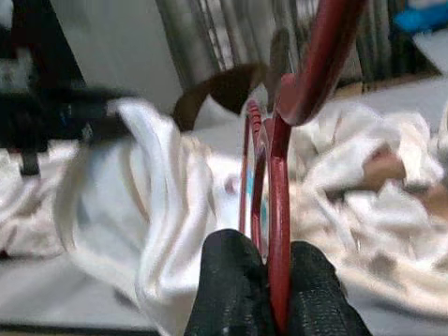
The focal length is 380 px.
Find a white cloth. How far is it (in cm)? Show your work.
Location: (141, 197)
Edge pixels: (107, 281), (194, 139)
Size in the image = √((194 − 107)² + (281 − 139)²) = 167 px
True size ≈ 13.9 cm
Distance = focal length × true size ÷ size in the image = 380 × 13.9 ÷ 167 = 31.6 cm
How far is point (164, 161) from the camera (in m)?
0.27
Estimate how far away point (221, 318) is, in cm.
6.1
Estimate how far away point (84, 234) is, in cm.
31.8
